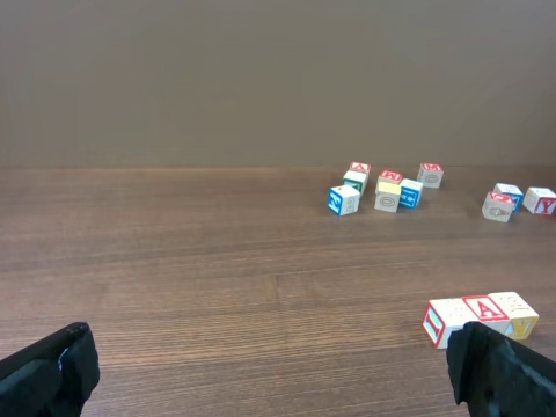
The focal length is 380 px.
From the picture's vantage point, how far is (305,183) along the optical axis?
578mm

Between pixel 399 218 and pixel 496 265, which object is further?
pixel 399 218

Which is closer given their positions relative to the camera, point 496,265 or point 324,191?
point 496,265

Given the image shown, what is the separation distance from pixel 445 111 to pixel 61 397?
2.231 feet

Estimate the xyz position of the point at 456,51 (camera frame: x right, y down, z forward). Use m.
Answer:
(0.283, -0.249, 0.590)

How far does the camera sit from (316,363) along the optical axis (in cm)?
29.5

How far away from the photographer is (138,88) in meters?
0.545

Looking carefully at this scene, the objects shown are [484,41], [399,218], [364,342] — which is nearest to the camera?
[364,342]

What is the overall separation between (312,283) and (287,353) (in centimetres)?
9.1

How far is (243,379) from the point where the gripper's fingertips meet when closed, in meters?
0.208

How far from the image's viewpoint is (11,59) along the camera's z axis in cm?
50.1

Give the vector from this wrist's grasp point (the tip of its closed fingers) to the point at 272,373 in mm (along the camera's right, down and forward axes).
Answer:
(-3, 91, 189)

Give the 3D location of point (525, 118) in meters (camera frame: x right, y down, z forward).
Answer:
(0.444, -0.161, 0.667)

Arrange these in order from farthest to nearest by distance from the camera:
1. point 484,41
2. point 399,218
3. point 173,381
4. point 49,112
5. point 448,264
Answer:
point 484,41 → point 49,112 → point 399,218 → point 448,264 → point 173,381

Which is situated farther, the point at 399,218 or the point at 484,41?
the point at 484,41

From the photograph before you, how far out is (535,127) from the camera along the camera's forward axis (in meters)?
0.680

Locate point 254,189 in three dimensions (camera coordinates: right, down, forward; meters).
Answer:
(-0.035, -0.028, 0.551)

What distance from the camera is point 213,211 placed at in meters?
0.487

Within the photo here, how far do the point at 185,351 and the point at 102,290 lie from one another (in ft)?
0.364

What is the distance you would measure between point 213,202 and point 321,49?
278mm

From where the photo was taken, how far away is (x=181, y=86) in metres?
0.552

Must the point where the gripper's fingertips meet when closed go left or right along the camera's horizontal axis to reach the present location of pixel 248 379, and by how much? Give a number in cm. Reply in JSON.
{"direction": "left", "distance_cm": 2.2}

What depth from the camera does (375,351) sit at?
12.16 inches

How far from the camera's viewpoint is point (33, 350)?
0.248ft

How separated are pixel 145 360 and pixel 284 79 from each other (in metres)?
0.437

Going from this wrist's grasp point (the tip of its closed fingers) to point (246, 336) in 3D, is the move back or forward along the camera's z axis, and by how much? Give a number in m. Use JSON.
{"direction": "forward", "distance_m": 0.219}

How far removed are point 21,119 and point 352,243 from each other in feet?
1.631
